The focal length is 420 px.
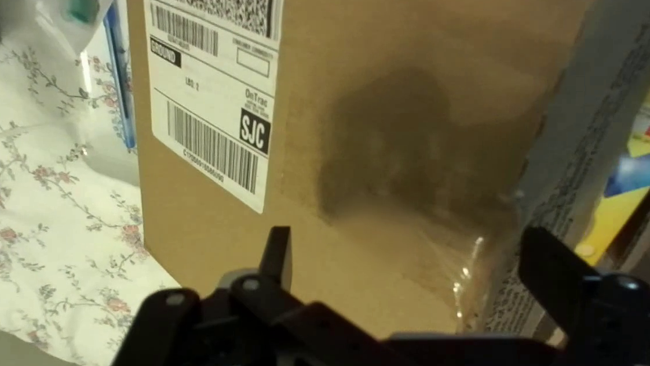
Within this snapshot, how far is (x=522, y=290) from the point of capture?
0.577ft

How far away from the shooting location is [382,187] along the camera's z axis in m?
0.170

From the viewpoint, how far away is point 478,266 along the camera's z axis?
0.494ft

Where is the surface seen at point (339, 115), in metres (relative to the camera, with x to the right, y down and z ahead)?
(0.006, -0.028, 0.175)

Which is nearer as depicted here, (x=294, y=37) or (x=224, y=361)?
(x=224, y=361)

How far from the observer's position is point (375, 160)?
16.8cm

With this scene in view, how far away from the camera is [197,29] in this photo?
0.722 feet

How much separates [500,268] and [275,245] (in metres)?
0.080

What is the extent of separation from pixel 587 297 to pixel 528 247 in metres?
0.036

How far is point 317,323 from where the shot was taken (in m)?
0.091

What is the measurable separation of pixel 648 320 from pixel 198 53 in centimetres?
21.5

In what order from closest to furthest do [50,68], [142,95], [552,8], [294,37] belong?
[552,8], [294,37], [142,95], [50,68]

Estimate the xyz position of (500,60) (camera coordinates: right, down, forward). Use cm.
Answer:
(5.2, -3.7, 12.6)

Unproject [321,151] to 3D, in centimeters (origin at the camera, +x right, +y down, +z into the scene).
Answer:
(-0.1, -1.4, 18.7)

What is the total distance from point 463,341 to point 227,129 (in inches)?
6.70

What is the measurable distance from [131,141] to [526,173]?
37.0 cm

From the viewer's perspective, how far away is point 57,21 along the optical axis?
0.300m

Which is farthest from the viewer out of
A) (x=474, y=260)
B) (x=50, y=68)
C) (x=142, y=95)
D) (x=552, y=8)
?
(x=50, y=68)

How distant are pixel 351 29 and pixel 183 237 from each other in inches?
8.14

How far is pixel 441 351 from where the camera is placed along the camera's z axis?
3.57 inches

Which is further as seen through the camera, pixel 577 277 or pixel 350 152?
pixel 350 152

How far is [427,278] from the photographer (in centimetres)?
16.7

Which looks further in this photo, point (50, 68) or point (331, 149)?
point (50, 68)
